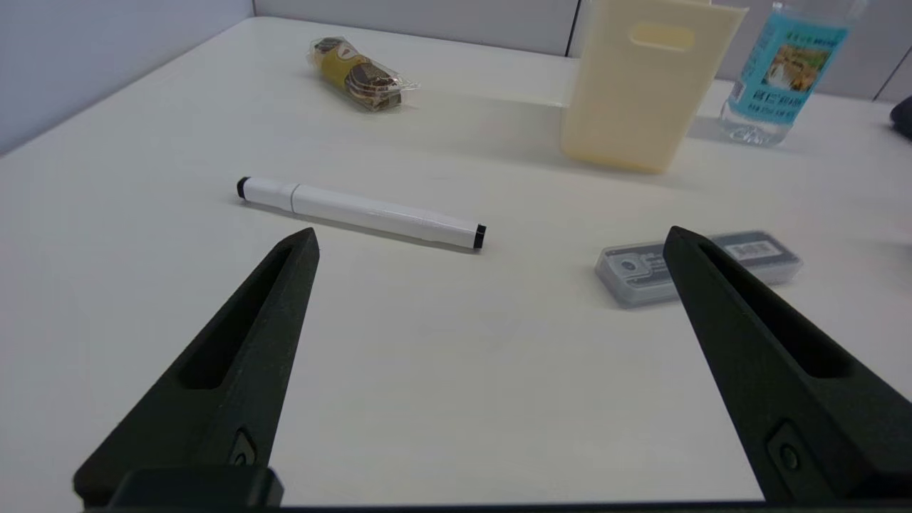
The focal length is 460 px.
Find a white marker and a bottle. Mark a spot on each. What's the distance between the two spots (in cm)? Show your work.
White marker: pixel (311, 201), depth ~ 27.5 cm
Bottle: pixel (806, 30), depth ~ 37.7 cm
Offset across the image ~ 40.5 cm
Depth offset = 37.7 - 27.5 = 10.2 cm
Distance = sqrt(offset across the image**2 + depth offset**2) = sqrt(40.5**2 + 10.2**2) = 41.8 cm
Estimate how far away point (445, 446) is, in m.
0.181
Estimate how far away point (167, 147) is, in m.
0.326
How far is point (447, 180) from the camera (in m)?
0.332
